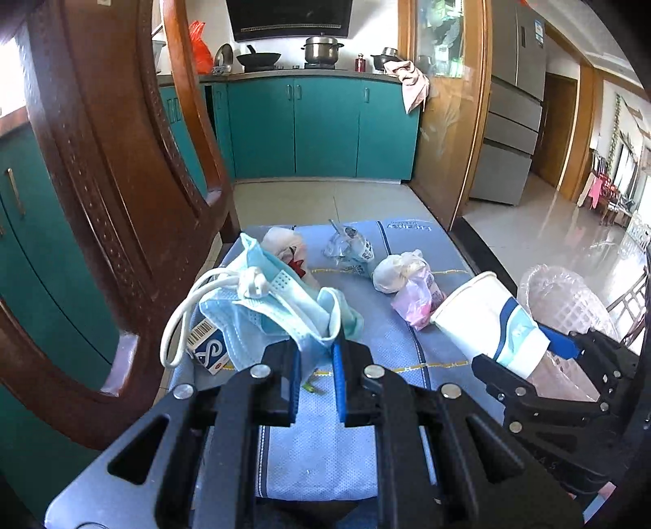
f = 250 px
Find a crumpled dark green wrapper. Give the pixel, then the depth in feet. not in view
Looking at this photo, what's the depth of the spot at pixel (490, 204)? ~5.3 ft
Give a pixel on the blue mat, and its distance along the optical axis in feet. (317, 460), 0.6 ft
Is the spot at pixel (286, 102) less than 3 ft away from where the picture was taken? no
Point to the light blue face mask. (269, 309)
